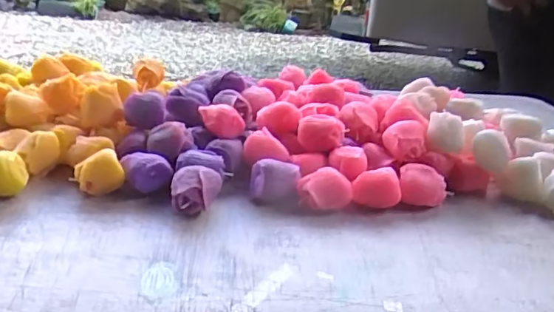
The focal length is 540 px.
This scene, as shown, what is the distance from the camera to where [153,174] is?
0.462m

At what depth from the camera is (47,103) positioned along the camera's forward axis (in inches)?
21.80

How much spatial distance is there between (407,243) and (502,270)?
71 millimetres

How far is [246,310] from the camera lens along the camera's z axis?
34.1 cm

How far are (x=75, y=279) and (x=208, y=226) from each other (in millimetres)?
113

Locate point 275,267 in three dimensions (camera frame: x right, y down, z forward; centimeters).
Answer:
(-0.1, 7.9, 38.4)

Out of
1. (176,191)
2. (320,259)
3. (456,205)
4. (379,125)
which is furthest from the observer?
(379,125)

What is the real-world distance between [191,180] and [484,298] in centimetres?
23.7

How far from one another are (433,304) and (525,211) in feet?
0.636

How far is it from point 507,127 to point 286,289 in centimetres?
34.6

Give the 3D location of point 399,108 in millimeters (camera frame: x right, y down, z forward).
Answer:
(127, -49, 555)

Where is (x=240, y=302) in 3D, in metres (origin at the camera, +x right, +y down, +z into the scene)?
(-0.024, 0.095, 0.347)

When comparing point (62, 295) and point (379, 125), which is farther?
point (379, 125)

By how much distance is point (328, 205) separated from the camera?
0.460 m

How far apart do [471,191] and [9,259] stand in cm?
40.2

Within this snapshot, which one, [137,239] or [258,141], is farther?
[258,141]

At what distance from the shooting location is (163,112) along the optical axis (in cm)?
52.6

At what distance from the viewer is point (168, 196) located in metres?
0.462

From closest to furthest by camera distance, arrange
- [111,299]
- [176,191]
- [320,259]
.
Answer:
1. [111,299]
2. [320,259]
3. [176,191]

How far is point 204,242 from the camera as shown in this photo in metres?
0.410

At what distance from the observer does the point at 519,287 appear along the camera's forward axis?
0.378 meters

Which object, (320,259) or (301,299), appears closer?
(301,299)

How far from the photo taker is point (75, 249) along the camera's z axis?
1.273 feet
